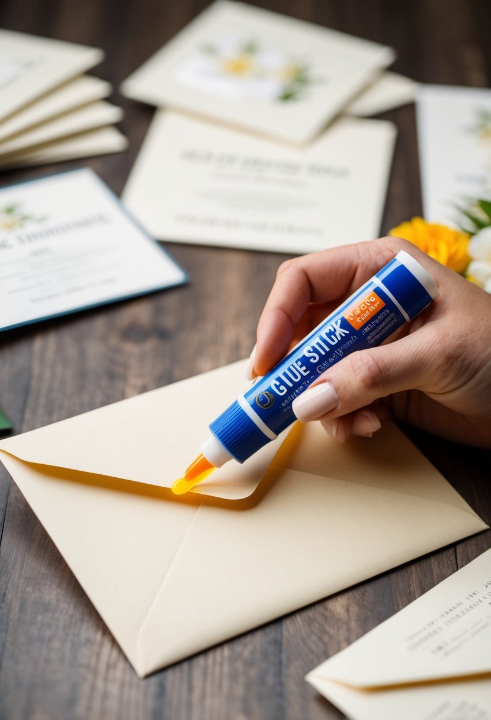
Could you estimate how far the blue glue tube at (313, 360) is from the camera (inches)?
13.9 inches

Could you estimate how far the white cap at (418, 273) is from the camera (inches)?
13.6 inches

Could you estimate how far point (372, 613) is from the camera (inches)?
13.3 inches

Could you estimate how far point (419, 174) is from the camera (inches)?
20.6 inches

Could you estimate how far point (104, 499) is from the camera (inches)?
13.9 inches

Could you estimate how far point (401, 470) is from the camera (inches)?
14.6 inches

